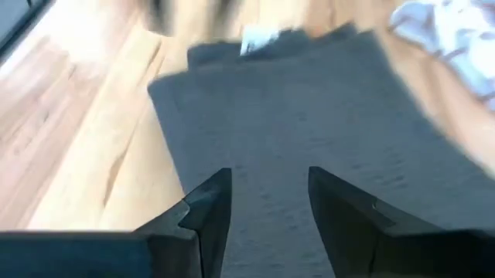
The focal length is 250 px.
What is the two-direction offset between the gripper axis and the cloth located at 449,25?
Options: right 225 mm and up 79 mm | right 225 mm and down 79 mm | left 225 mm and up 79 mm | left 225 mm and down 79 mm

right 225 mm and up 79 mm

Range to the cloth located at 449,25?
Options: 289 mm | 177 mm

289 mm

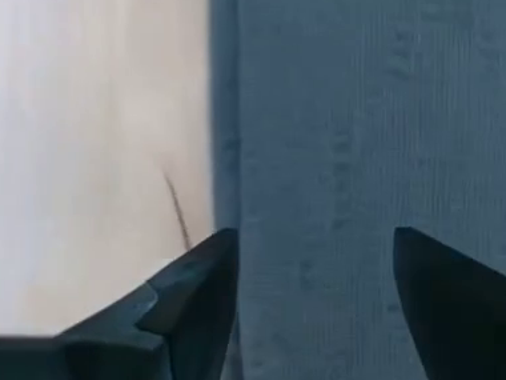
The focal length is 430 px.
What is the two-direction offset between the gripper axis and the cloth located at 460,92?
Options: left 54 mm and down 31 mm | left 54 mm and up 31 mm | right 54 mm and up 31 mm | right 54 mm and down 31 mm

right 54 mm and up 31 mm

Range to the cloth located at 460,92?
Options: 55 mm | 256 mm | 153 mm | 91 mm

153 mm

